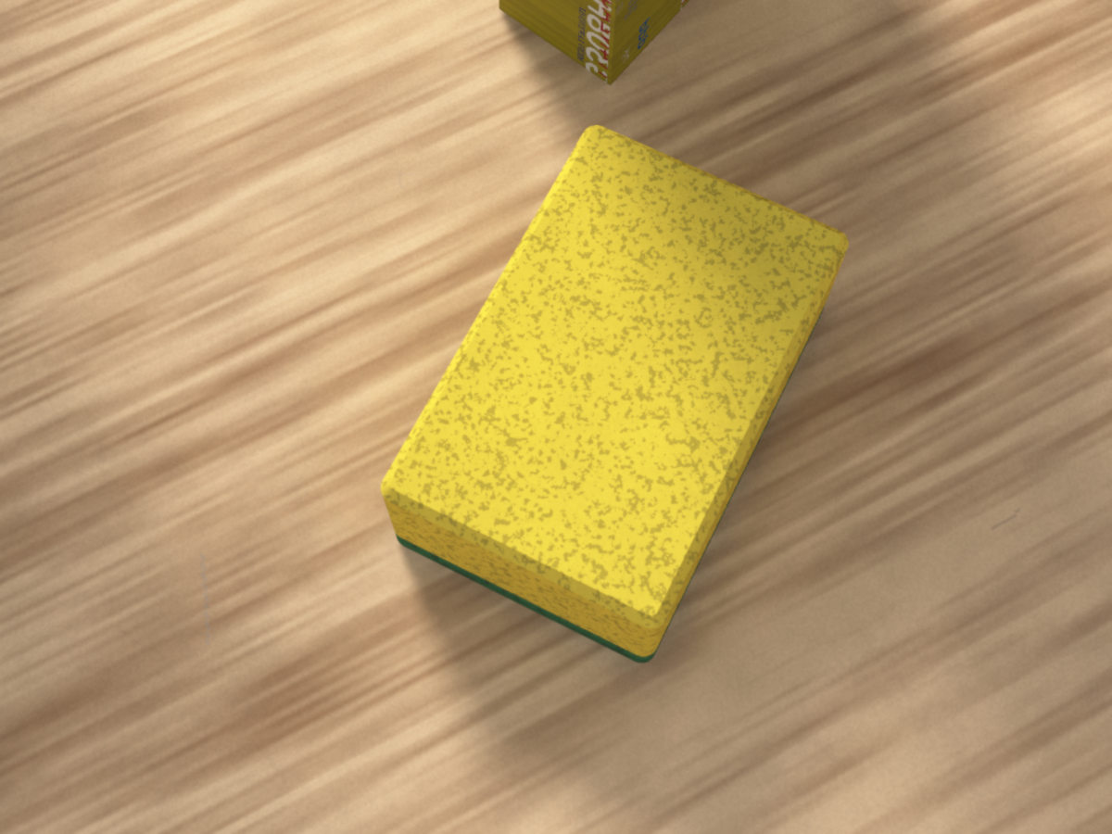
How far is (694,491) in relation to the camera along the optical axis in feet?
1.00

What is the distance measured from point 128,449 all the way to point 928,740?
188 mm

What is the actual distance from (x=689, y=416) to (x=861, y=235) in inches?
3.31

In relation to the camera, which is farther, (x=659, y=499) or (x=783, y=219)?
(x=783, y=219)

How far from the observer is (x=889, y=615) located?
333 mm

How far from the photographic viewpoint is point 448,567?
1.096 ft

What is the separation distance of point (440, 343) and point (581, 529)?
0.07m

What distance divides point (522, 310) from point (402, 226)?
0.200ft

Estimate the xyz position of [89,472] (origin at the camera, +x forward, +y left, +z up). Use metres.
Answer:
(0.344, 0.105, -0.012)

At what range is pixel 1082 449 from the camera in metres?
0.35

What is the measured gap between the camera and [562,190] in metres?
0.33

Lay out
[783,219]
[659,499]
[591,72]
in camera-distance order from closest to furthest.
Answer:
1. [659,499]
2. [783,219]
3. [591,72]

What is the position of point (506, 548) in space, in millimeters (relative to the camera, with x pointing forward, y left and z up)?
(301, 10, -26)

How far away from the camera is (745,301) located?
1.048 ft

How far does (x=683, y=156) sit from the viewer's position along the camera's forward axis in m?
0.37

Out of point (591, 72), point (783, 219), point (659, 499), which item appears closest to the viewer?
point (659, 499)

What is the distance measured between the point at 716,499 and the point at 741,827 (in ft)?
0.23

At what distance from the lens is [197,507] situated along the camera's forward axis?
34.1 centimetres

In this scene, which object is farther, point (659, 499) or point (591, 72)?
point (591, 72)

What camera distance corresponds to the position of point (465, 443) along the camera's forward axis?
30.8cm

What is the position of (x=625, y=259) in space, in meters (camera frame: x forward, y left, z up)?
(0.323, -0.015, 0.033)
